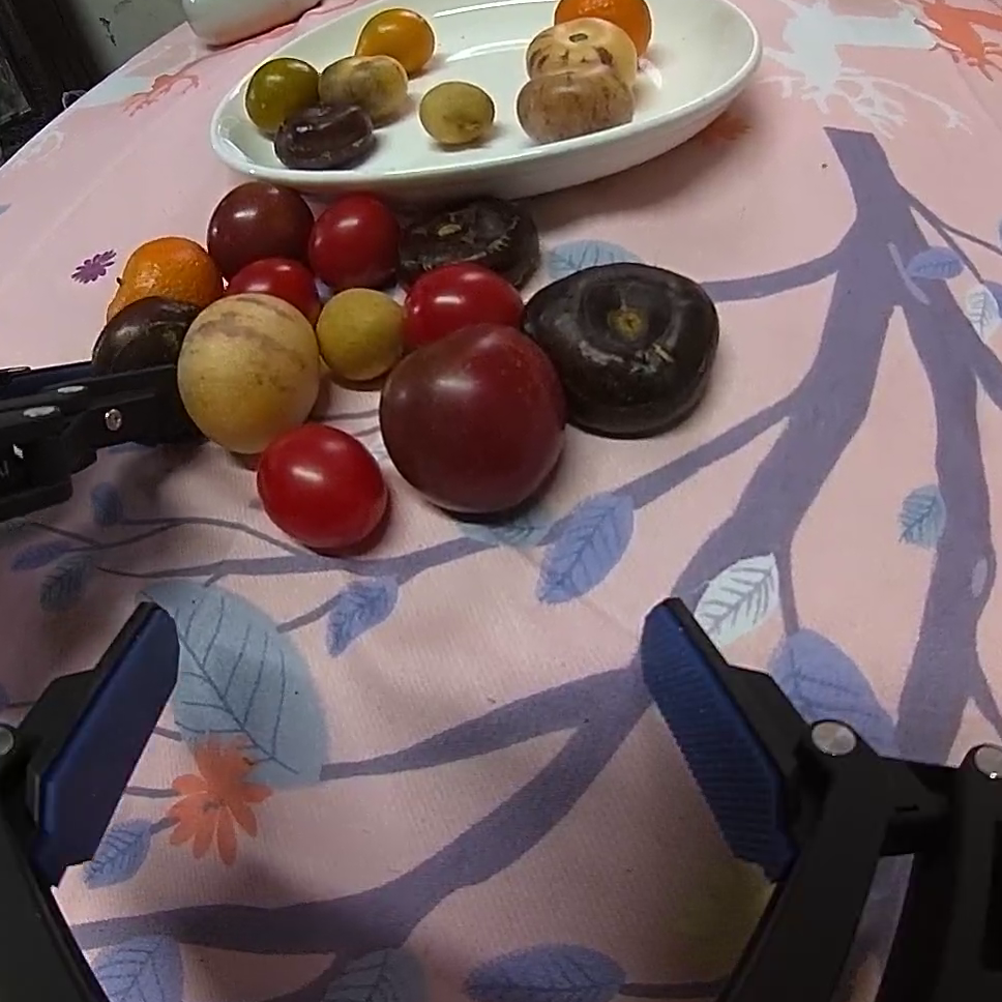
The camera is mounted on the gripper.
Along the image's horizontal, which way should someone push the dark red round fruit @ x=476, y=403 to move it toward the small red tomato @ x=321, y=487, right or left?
left
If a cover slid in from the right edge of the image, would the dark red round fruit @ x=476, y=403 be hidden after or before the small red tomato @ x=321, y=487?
before
